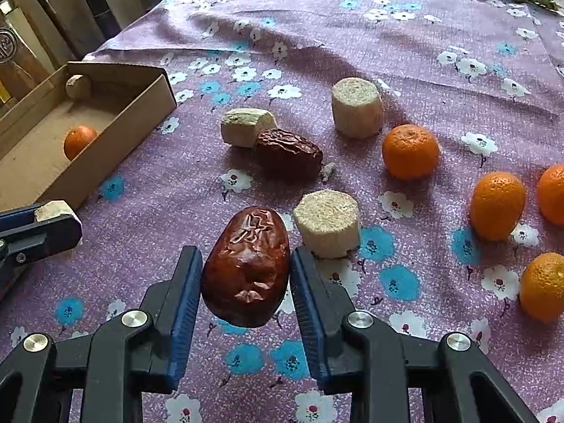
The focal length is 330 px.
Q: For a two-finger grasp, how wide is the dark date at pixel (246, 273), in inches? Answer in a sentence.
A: Width-wise, the dark date at pixel (246, 273) comes in at 1.2 inches.
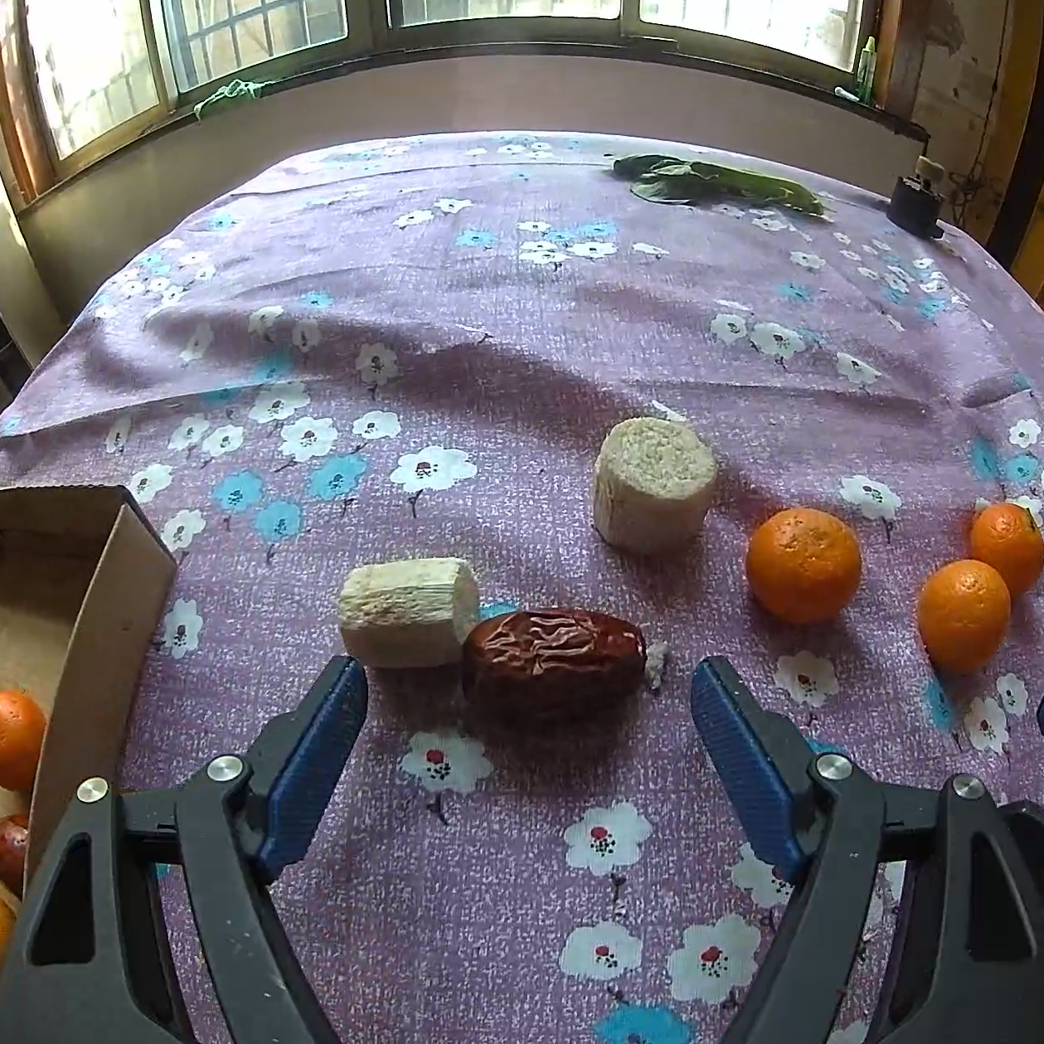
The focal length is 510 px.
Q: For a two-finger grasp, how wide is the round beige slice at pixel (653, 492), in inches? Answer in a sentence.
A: Width-wise, the round beige slice at pixel (653, 492) comes in at 1.3 inches.
